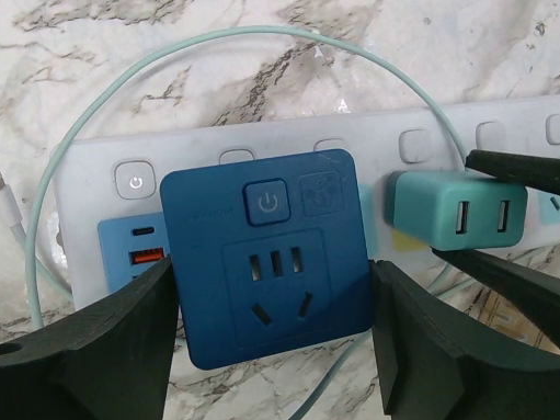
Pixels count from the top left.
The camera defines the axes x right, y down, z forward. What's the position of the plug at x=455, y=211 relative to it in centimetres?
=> (5.7, -0.2, 15.6)
